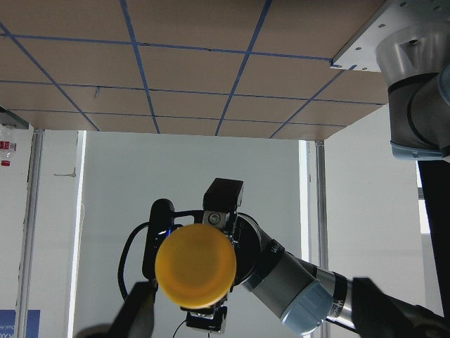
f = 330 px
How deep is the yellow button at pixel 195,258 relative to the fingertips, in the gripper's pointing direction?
The yellow button at pixel 195,258 is 7 mm ahead.
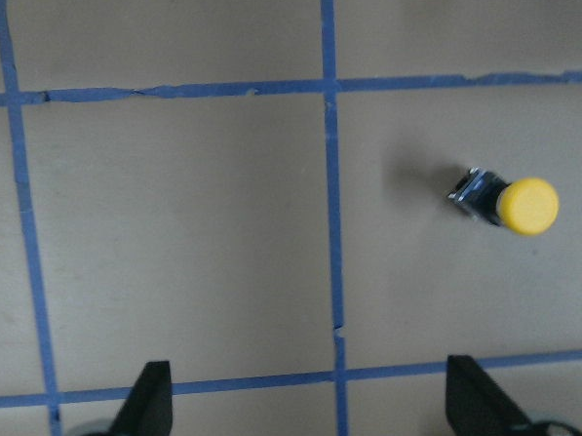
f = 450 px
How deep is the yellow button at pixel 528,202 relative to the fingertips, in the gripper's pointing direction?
The yellow button at pixel 528,202 is 131 mm ahead.
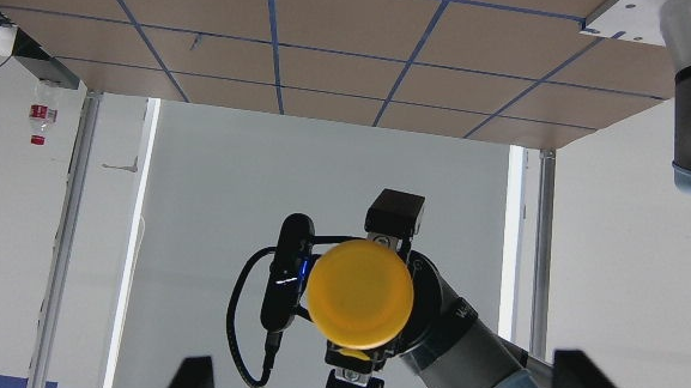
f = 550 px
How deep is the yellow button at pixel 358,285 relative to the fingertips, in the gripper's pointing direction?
The yellow button at pixel 358,285 is 44 mm ahead.
